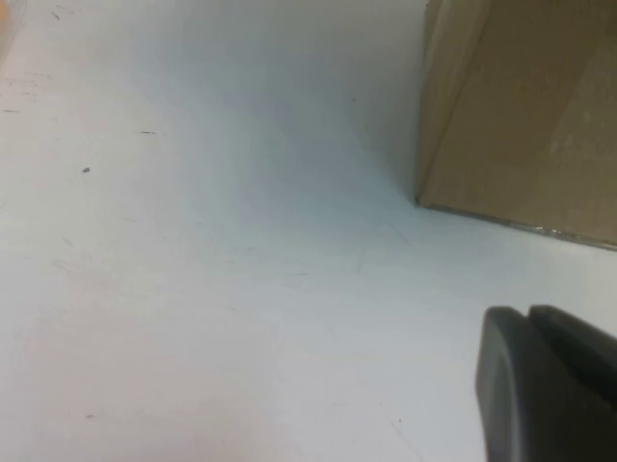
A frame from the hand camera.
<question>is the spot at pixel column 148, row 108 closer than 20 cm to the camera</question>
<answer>no</answer>
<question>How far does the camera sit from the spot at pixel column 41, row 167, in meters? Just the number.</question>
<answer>0.315</answer>
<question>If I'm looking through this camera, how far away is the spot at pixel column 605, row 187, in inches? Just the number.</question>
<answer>11.5</answer>
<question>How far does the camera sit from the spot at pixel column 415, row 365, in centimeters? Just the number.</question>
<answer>25.5</answer>
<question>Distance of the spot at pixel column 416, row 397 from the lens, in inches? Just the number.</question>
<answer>9.6</answer>
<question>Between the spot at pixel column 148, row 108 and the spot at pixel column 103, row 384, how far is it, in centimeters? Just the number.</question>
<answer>19.4</answer>
